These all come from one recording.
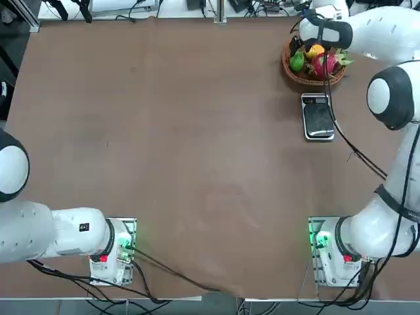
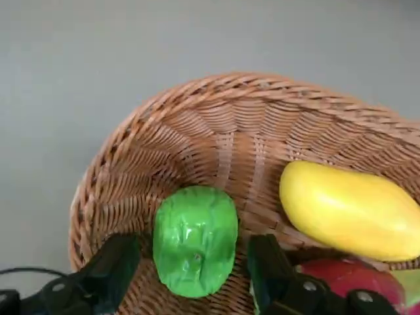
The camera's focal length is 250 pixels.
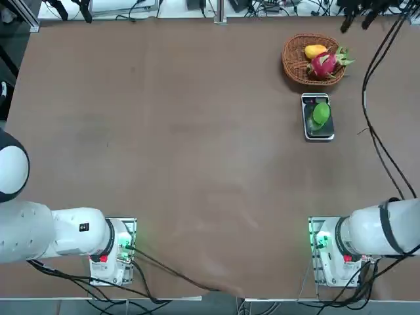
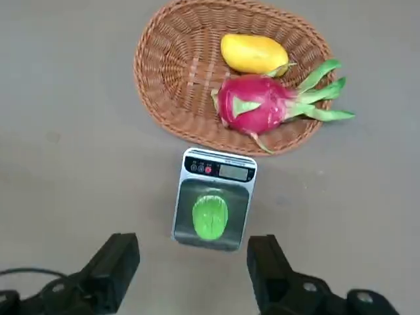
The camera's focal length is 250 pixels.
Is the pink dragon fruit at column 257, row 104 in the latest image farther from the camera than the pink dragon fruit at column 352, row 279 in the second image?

Yes

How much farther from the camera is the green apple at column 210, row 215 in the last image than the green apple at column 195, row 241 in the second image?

10.9 in

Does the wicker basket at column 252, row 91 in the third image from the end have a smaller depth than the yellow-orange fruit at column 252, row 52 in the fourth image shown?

Yes

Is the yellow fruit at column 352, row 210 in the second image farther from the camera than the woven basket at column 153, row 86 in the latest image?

No

